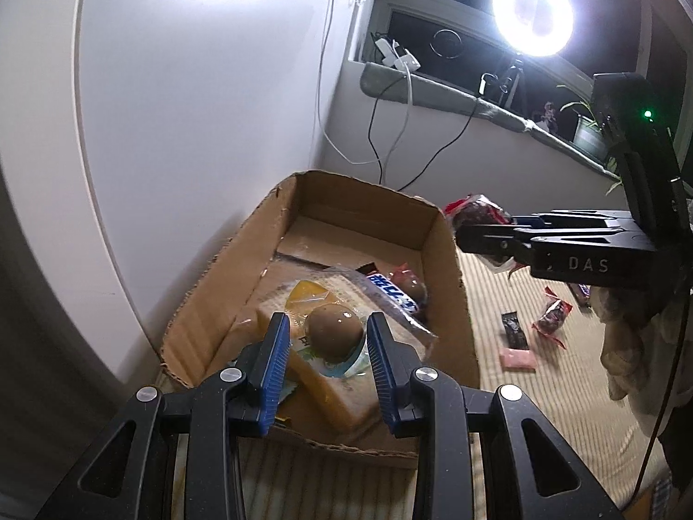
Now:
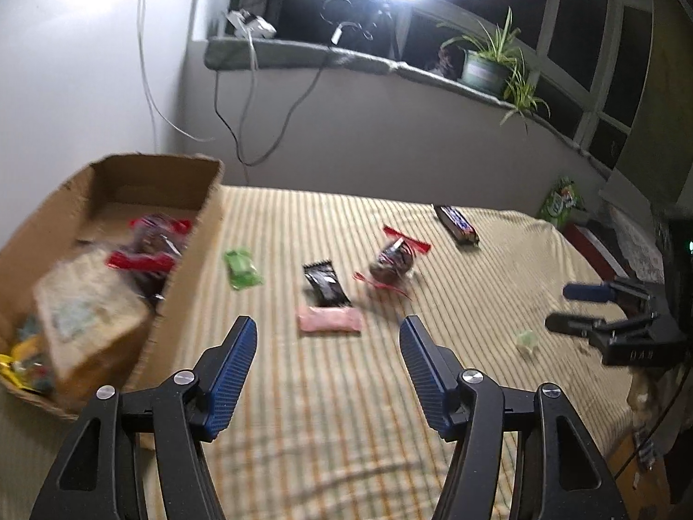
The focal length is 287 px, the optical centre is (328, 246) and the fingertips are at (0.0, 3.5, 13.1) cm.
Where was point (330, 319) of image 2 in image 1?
[520, 358]
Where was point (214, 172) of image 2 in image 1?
[434, 216]
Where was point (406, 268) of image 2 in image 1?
[561, 323]
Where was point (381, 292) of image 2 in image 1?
[543, 340]
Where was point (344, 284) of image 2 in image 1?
[525, 331]
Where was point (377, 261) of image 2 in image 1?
[545, 316]
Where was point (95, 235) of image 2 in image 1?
[299, 251]
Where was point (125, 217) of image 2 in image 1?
[321, 236]
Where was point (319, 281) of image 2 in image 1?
[512, 328]
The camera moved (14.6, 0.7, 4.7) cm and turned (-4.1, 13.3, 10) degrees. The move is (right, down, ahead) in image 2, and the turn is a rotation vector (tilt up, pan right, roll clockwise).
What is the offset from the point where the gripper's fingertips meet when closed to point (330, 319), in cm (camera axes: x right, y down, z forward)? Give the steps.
Same point in image 1: (520, 358)
Lens distortion: too large to triangulate
Depth ≈ 22.0 cm
Right of the camera = (x − centre x) × depth / focal length = (330 − 328) × 22.0 / 287 = 0.2 cm
Down from the camera = (y − centre y) × depth / focal length = (319 − 246) × 22.0 / 287 = 5.6 cm
From the fingertips = (right, down, depth) − fingertips = (0.2, 5.6, 22.0) − (0.0, 3.5, 13.1) = (0.2, 2.1, 8.9) cm
If I closed now, would that point be between the fingertips? no
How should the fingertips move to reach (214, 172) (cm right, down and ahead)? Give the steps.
Same point in image 1: (434, 216)
Lens distortion: too large to triangulate
Depth ≈ 26.8 cm
Right of the camera ≈ -11.6 cm
Down from the camera ≈ -7.5 cm
From the fingertips = (right, down, depth) − fingertips = (-11.6, -7.5, 26.8) − (0.0, 3.5, 13.1) = (-11.6, -11.0, 13.7) cm
If I closed now, would that point be between the fingertips? no
